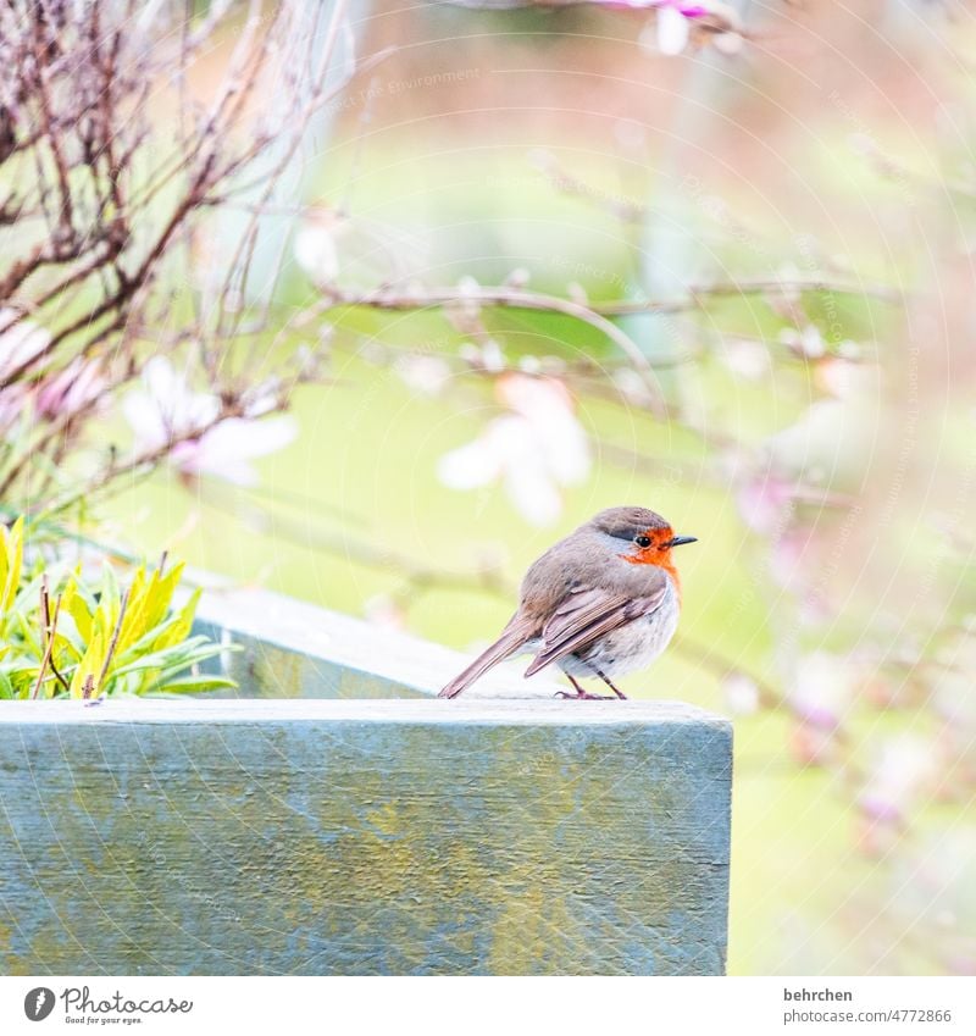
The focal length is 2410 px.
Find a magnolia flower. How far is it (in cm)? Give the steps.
Pixel: (204, 420)
Edge pixels: (126, 397), (273, 452)
Apparent span = sqrt((273 - 126)**2 + (452 - 397)**2) = 157 px
Actual span ~ 8.0 cm
Depth = focal length * actual span / apparent span = 2410 * 8.0 / 157 = 122.8 cm
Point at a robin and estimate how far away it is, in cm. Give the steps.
Pixel: (593, 603)
Edge pixels: (439, 696), (693, 537)
Apparent span = sqrt((693 - 439)**2 + (696 - 537)**2) = 300 px
Actual span ~ 13.6 cm
Depth = focal length * actual span / apparent span = 2410 * 13.6 / 300 = 109.3 cm
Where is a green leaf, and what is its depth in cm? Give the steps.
Pixel: (197, 683)
Edge pixels: (150, 692), (236, 681)
Apparent span = sqrt((236 - 150)**2 + (692 - 681)**2) = 87 px
Actual span ~ 4.1 cm
Depth = focal length * actual span / apparent span = 2410 * 4.1 / 87 = 113.6 cm
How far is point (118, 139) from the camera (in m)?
1.221
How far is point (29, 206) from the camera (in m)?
1.269
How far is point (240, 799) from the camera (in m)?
0.977
